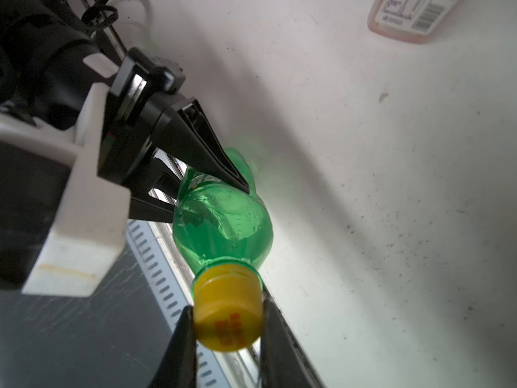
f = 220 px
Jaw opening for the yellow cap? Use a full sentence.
To fit around the yellow cap, the fingers should spread 1.0 in.
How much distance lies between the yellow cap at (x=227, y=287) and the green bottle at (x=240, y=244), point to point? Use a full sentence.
Taking depth into account, the yellow cap at (x=227, y=287) and the green bottle at (x=240, y=244) are 1.1 in apart.
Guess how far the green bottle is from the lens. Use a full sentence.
The distance from the camera to the green bottle comes out to 4.3 in.
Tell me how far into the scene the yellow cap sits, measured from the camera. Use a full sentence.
The yellow cap is at a depth of 3.2 in.
